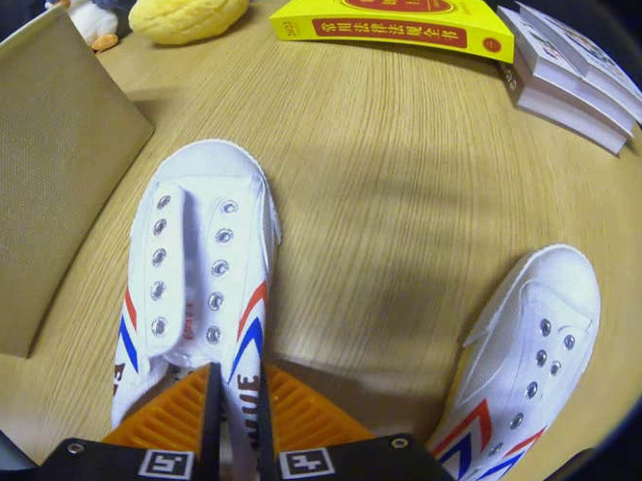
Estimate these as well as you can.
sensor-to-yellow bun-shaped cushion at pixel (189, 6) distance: 25.1 cm
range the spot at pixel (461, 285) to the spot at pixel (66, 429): 28.5 cm
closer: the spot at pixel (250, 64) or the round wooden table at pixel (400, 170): the round wooden table at pixel (400, 170)
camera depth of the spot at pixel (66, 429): 12.8 cm
